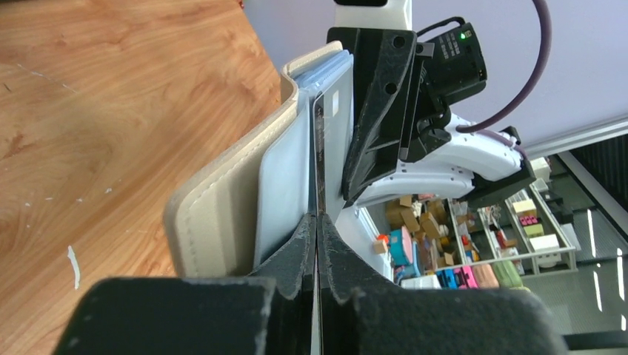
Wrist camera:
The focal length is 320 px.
Which is the far one, the spot at pixel [567, 248] or the spot at pixel [386, 188]?
spot at pixel [567, 248]
camera to the spot at pixel [155, 80] longer than camera to the spot at pixel [55, 21]?
yes
the camera and the spot at pixel [611, 86] more than 0.3 m apart?
yes
Please report the distance between the lens and the spot at pixel [506, 223]. (Unit: meters) Digits only.
4.231
Length of the straight line joining the spot at pixel [55, 21] and the spot at pixel [386, 188] in meters? Digits only.
0.427
Can you measure the spot at pixel [155, 80] to the spot at pixel [529, 196] in meters? Digits only.
4.987
